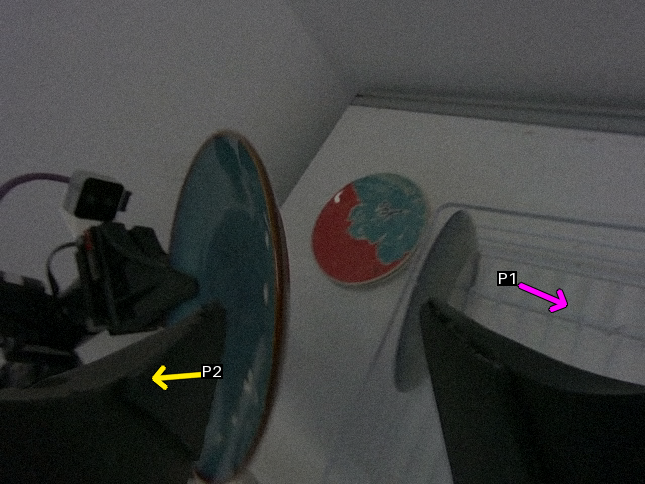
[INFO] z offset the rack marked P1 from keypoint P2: 0.399 m
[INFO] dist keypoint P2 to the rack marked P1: 0.521 m
